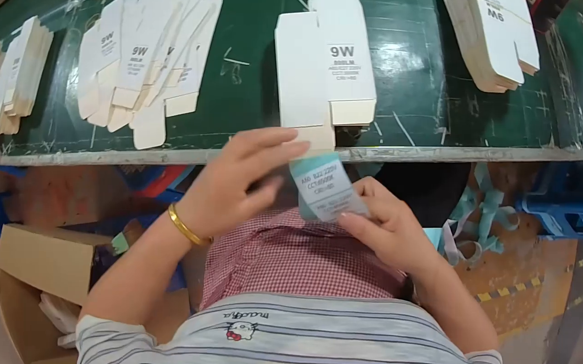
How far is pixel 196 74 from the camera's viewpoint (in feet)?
1.285

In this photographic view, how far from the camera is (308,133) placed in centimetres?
34.1

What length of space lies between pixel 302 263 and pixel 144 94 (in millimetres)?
347

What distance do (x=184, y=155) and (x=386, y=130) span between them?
29.6 centimetres

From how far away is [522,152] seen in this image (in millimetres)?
370

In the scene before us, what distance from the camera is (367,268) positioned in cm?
32.7

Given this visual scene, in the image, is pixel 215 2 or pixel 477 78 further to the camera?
pixel 215 2

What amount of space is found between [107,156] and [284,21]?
0.351 meters

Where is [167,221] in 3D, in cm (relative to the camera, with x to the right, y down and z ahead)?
(-13.1, 4.3, 27.7)

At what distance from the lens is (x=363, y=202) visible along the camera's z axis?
27.9 centimetres

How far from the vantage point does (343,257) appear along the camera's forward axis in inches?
13.33

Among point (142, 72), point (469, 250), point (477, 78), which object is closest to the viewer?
point (477, 78)

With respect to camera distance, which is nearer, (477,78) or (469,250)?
(477,78)

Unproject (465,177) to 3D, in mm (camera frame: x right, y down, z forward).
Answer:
(365, -4, 507)

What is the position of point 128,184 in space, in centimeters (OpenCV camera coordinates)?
(-43.0, 1.1, 65.5)

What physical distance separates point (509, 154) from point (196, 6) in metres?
0.592

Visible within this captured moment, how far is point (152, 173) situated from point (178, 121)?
0.333 metres

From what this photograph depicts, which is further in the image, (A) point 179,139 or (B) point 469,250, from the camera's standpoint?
(B) point 469,250

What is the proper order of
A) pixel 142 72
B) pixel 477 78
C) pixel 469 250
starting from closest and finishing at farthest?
pixel 477 78 < pixel 142 72 < pixel 469 250

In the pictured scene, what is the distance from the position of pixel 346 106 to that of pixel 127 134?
33.9 centimetres

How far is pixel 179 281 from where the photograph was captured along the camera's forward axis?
3.532 ft

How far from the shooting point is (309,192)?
0.914ft

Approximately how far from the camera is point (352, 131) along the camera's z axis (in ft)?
1.258
